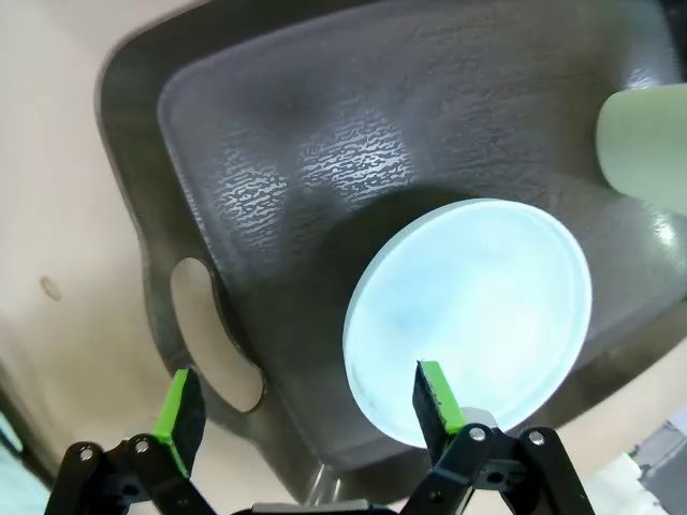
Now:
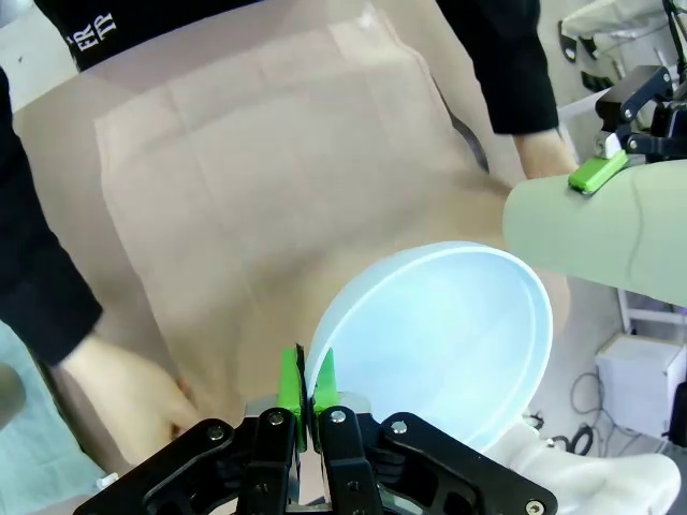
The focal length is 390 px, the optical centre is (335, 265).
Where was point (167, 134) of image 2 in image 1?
out of view
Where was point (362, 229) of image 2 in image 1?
[593, 228]
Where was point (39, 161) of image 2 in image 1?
out of view
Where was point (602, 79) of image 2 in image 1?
out of view
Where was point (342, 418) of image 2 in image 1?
on the gripper
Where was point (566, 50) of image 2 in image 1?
out of view
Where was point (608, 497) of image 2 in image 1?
out of view
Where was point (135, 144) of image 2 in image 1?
out of view
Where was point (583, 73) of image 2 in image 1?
out of view
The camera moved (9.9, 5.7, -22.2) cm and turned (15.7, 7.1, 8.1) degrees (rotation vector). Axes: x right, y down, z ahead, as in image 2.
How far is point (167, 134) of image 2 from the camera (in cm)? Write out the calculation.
Match in image 1: out of view, so can't triangulate
Depth ≈ 38.7 cm
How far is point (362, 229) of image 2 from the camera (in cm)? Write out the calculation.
Match in image 1: (593, 228)
Lens distortion: too large to triangulate
Depth ≈ 44.0 cm
